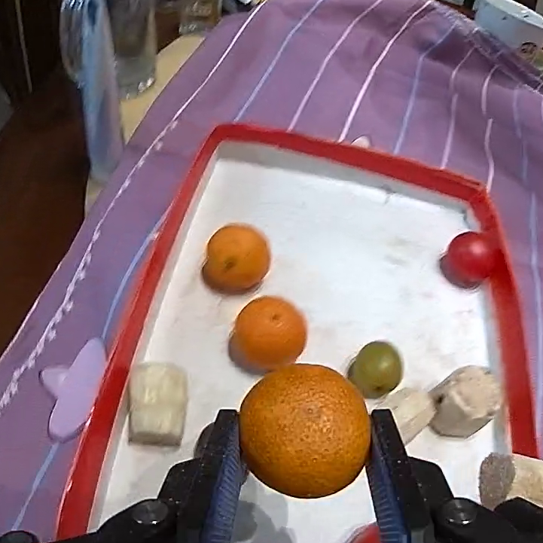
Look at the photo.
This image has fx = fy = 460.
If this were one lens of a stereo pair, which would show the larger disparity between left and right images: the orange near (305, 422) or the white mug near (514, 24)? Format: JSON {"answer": "the orange"}
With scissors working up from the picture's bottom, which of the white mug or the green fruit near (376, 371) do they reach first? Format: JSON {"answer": "the green fruit"}
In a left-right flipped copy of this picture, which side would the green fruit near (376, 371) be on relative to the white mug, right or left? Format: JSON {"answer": "right"}
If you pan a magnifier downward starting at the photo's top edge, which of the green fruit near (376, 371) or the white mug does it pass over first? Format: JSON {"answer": "the white mug"}
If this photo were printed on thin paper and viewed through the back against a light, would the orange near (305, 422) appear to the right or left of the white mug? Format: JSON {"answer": "right"}
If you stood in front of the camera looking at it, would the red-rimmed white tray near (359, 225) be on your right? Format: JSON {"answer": "no"}
